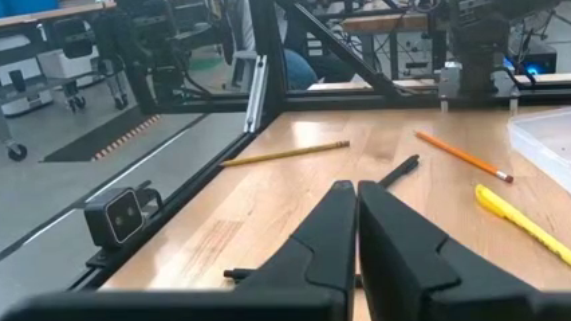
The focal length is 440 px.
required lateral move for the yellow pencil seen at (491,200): right
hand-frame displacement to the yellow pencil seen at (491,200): 16.0 cm to the right, 16.4 cm down, 28.4 cm forward
